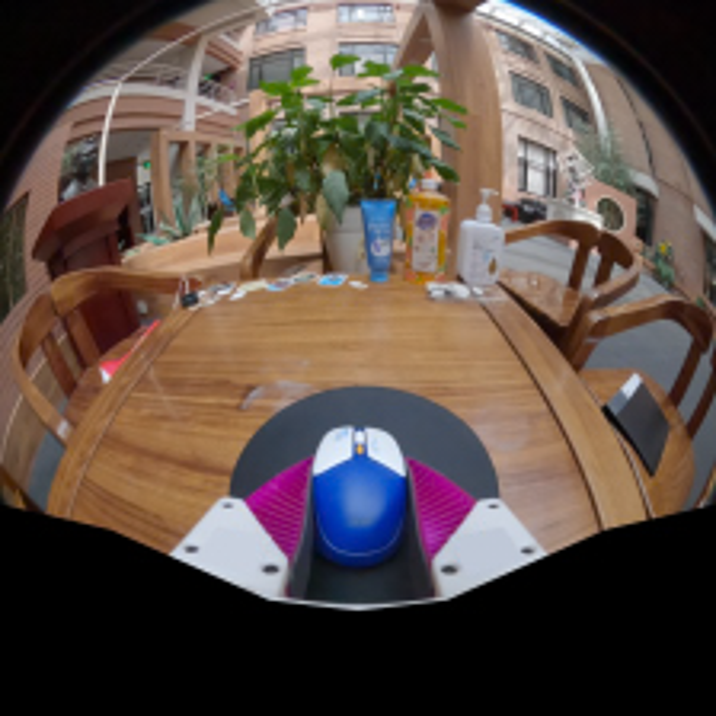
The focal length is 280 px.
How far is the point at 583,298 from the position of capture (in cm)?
60.4

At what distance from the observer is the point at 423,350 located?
1.125 feet

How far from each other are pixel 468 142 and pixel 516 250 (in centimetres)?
244.6

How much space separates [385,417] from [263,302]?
33.3 centimetres

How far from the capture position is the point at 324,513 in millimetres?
117

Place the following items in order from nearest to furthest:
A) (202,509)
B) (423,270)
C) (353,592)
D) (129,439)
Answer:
(353,592), (202,509), (129,439), (423,270)

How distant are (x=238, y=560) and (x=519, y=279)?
1.267 m

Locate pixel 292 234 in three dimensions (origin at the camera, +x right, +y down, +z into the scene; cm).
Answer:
(-20.8, -38.6, 81.0)

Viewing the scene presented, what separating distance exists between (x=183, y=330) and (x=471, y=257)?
540 millimetres

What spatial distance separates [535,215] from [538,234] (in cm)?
549.9

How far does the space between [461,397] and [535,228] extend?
1.266 meters

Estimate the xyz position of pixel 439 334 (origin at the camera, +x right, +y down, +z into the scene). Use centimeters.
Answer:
(11.1, -3.1, 37.0)

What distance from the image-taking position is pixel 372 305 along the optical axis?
44.5 cm

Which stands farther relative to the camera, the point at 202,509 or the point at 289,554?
the point at 202,509

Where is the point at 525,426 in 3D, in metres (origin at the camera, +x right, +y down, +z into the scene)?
(0.165, 0.068, 0.234)

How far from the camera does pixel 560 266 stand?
8.716ft

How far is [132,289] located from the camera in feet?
2.255

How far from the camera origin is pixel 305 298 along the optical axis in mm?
477

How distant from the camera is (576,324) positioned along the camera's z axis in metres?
0.611

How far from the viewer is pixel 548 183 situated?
15.228 feet

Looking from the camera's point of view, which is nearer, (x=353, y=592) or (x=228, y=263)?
(x=353, y=592)

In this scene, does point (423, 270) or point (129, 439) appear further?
point (423, 270)

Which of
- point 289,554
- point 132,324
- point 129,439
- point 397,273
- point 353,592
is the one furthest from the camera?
point 132,324
